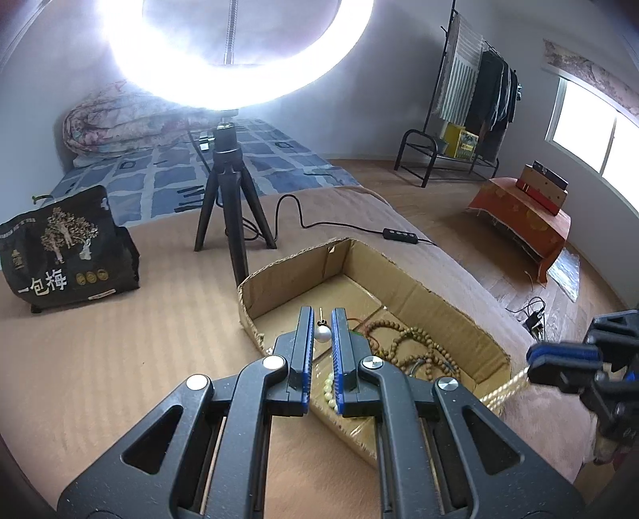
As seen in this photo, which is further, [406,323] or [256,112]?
[256,112]

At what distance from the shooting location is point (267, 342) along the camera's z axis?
23.9 cm

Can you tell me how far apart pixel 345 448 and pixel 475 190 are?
248.1 cm

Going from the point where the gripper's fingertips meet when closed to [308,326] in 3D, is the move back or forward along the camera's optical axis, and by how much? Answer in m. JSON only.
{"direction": "back", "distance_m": 0.028}

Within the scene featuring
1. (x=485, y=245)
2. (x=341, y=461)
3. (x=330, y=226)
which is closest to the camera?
(x=341, y=461)

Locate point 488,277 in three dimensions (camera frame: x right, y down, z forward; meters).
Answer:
(0.796, 0.117, 0.968)

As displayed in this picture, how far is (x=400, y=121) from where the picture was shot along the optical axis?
1872 millimetres

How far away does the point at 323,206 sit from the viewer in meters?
0.489

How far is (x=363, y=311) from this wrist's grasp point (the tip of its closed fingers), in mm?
175

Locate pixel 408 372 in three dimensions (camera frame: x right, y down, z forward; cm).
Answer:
(9.5, 12.9, 23.1)

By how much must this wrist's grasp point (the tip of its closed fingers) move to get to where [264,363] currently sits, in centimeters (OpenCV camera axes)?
(-1.9, 0.4, -5.2)

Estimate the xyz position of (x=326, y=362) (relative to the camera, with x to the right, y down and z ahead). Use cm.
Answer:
(0.7, 11.1, 23.4)

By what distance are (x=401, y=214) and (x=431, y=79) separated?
5.167 ft

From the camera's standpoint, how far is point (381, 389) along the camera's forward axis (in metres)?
0.067

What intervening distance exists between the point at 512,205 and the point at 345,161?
1.274 meters

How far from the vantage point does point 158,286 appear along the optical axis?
273 millimetres

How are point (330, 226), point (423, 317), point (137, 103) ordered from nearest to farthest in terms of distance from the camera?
point (423, 317) < point (330, 226) < point (137, 103)

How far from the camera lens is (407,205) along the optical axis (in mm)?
1386

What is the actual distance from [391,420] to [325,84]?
5.831 feet

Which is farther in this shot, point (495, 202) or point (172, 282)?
point (495, 202)

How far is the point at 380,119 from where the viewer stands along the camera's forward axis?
1.774m

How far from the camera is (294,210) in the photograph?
18.32 inches

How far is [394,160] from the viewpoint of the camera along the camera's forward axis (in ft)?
6.913

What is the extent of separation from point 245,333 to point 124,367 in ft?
0.489

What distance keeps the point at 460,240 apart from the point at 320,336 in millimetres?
1307

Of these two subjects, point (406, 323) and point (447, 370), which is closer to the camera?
point (447, 370)

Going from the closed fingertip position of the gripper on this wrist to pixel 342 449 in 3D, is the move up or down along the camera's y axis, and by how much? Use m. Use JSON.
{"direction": "down", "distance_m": 0.140}
